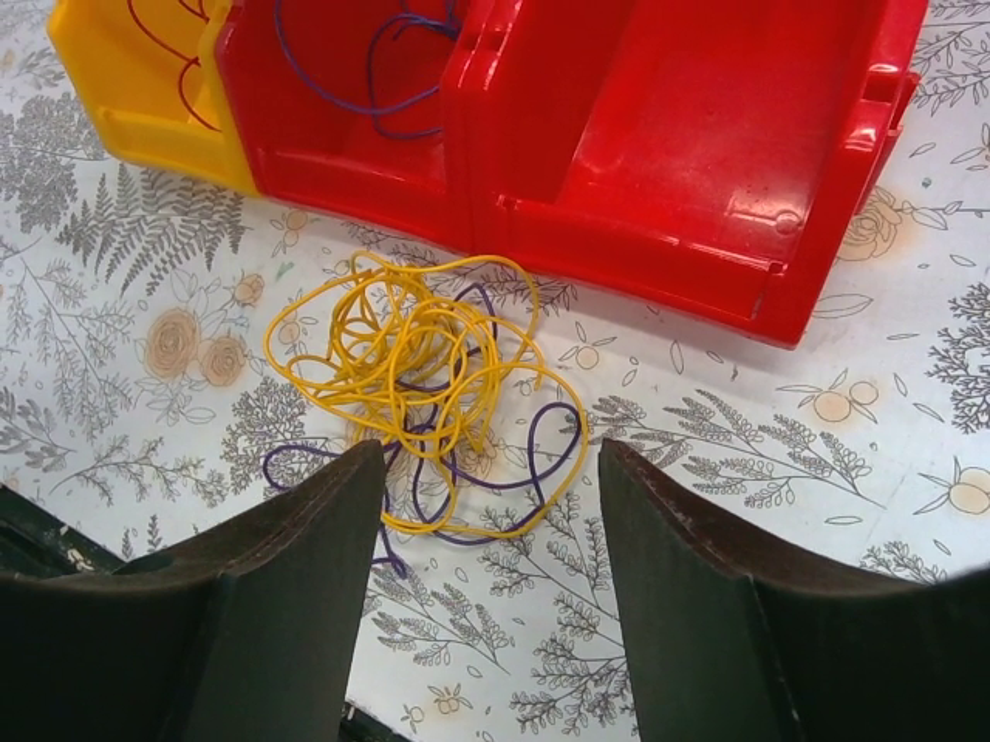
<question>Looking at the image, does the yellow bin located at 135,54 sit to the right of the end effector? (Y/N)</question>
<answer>N</answer>
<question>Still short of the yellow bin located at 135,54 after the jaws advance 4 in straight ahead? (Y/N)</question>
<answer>Y</answer>
